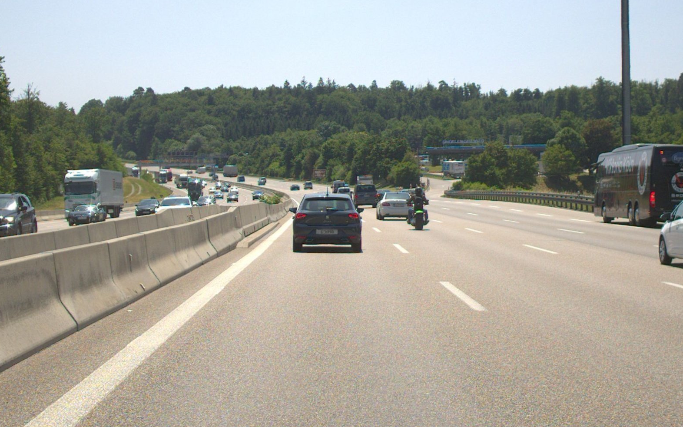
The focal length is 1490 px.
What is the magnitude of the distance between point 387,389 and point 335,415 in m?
1.32

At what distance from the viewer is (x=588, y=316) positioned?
17757 millimetres

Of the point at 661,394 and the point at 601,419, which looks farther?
the point at 661,394

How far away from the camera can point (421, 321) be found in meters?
16.9

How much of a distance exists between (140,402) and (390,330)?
18.6 ft

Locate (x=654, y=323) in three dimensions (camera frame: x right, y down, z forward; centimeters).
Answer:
(359, 125, 1708)

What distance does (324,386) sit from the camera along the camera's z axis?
11.4 m

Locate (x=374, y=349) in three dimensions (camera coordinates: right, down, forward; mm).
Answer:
(305, 1265, 13882)

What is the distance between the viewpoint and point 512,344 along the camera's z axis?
47.7ft

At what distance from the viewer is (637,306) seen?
63.8 ft

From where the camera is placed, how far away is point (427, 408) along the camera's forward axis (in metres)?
10.2

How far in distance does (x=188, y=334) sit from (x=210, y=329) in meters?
0.70

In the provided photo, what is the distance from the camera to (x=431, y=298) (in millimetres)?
20658

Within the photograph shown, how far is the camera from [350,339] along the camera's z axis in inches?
588

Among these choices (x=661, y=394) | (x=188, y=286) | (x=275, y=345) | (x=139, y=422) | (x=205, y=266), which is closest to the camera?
(x=139, y=422)

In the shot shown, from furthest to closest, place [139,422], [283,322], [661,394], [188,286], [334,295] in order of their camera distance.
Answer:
1. [188,286]
2. [334,295]
3. [283,322]
4. [661,394]
5. [139,422]

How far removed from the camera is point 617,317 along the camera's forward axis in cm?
1785

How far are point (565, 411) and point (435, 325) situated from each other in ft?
20.7

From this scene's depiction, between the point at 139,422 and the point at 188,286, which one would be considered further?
the point at 188,286

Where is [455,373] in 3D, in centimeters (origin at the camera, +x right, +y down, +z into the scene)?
(94, 130, 1223)

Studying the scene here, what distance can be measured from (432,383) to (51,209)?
41.5 m

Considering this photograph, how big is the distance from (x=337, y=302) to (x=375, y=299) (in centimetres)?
73

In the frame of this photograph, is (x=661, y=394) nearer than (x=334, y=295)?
Yes
